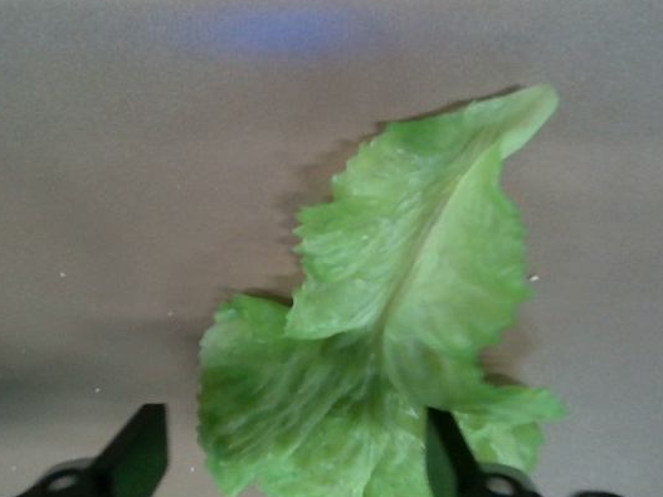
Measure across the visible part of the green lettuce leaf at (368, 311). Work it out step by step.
True size ≈ 8.9 cm
Edge pixels: (216, 314), (518, 309)
Size in pixels = √((518 - 216)² + (314 - 309)²) = 302 px
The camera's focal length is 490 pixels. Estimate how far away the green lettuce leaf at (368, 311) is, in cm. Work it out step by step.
Depth = focal length × true size / size in pixels = 490 × 8.9 / 302 = 14.4 cm
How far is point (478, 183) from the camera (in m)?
0.118
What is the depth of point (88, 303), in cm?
15.8
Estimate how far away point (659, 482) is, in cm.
19.3
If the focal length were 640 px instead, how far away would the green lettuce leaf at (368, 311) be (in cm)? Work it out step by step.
Depth = focal length × true size / size in pixels = 640 × 8.9 / 302 = 18.9 cm
